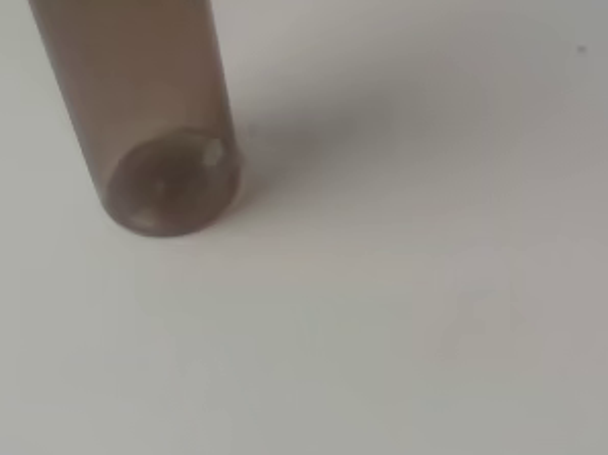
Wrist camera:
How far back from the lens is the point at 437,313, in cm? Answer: 45.4 centimetres.
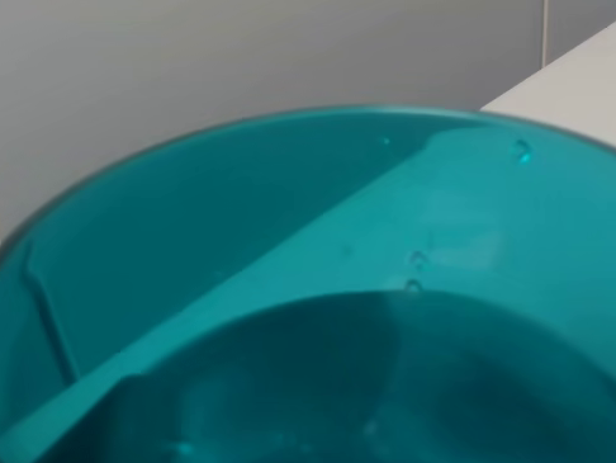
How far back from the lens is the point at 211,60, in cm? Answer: 39.7 centimetres.
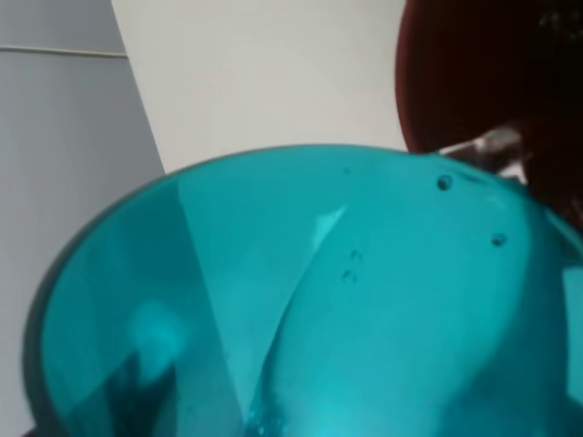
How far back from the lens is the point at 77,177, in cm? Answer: 50.4 centimetres.
